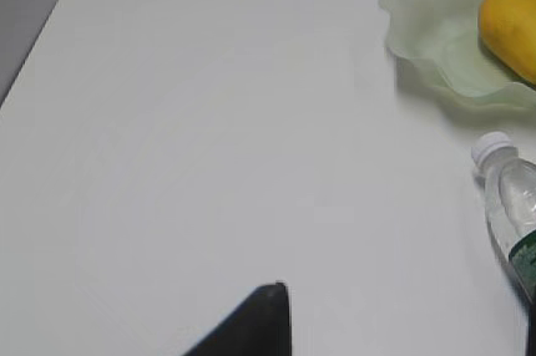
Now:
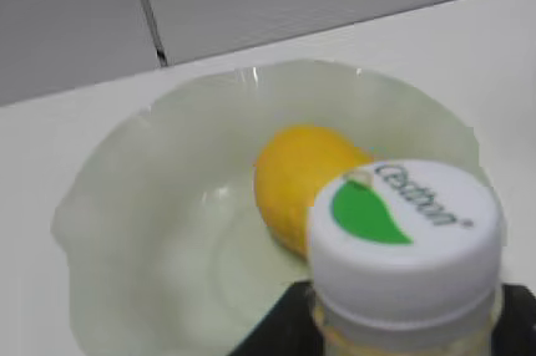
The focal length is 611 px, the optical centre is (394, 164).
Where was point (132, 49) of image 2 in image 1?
out of view
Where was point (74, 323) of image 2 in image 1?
[387, 41]
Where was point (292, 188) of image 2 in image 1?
[502, 12]
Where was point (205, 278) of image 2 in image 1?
[439, 60]
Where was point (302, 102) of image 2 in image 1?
out of view
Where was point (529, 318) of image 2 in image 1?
on the gripper
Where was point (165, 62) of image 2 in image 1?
out of view
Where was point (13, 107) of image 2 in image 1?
out of view
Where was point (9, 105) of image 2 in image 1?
out of view
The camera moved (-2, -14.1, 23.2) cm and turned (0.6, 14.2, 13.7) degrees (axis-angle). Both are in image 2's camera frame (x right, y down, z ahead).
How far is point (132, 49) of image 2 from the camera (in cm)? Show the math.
In image 1: out of view, so can't triangulate
Estimated depth ≈ 42.8 cm
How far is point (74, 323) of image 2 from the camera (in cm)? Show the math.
In image 1: (387, 41)
Lens distortion: small
With the camera's turn undone = (387, 41) rotated by (-0.6, -14.2, -13.7) degrees = (204, 67)
Parallax in y = 67 - 323 = -256 px
Pixels from centre = 67 - 164 = -97 px
Depth = (focal length · move down - pixels from centre · move ahead) / parallax = (611 · (-14.1) - (-97) · 23.2) / (-256) = (-8615.1 - (-2250.4)) / (-256) = -6364.7 / (-256) = 24.9 cm
